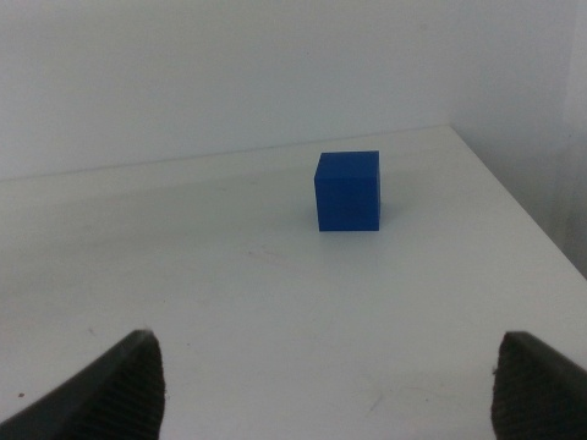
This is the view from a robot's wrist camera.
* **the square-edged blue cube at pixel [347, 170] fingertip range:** 32.7 cm
